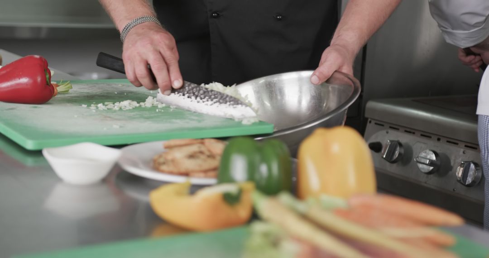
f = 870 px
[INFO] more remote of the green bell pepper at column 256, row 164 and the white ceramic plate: white ceramic plate
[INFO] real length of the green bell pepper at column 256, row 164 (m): 0.085
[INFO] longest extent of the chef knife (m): 0.322
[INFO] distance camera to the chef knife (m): 1.696
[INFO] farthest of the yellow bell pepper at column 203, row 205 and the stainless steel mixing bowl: stainless steel mixing bowl
